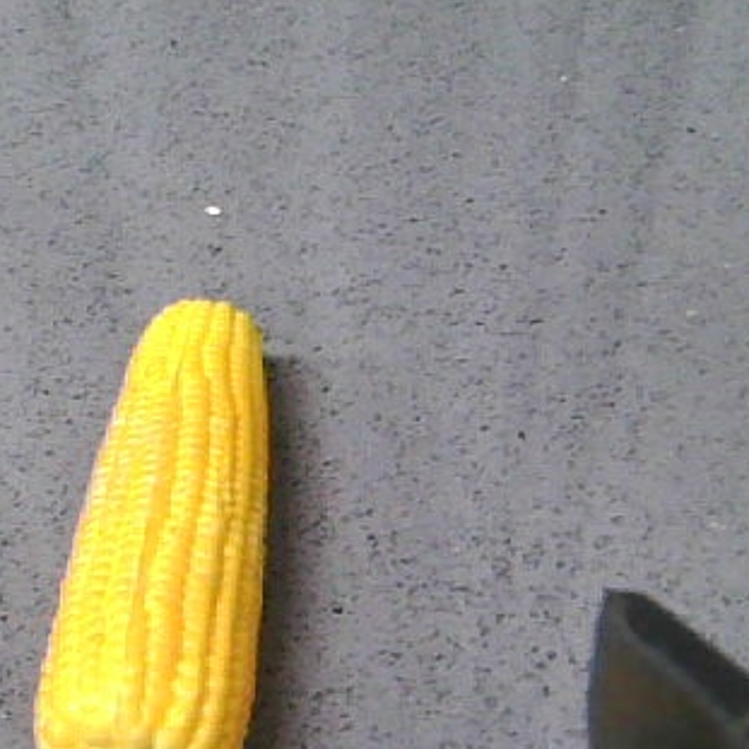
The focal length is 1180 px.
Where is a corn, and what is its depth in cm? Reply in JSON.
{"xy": [145, 689], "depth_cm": 26.7}
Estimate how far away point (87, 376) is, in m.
0.404
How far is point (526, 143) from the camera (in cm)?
47.8
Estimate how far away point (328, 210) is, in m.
0.457
